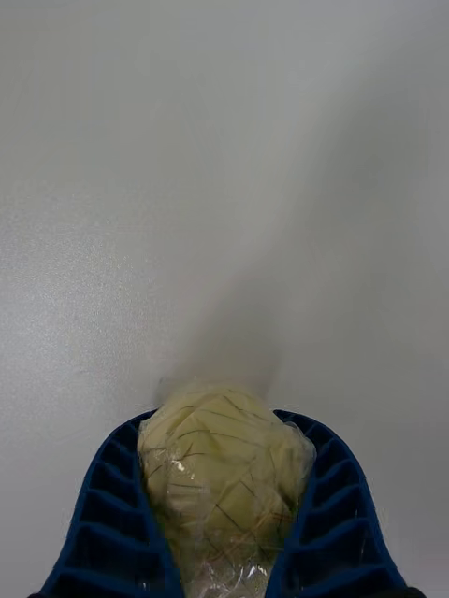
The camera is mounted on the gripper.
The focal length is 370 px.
Can you tell how far pixel (x=338, y=160) is from the camera? (Unit: millimetres) Return JSON.
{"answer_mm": 137}
Estimate depth: the trash at (x=224, y=476). (Unit: millimetres) Return JSON.
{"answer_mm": 95}
How far from the camera would you say pixel (x=132, y=405) is? (Unit: millimetres) Return JSON.
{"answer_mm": 143}
How far off is pixel (x=341, y=408) from whoever took this picture? (Unit: millimetres) Return JSON.
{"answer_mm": 151}
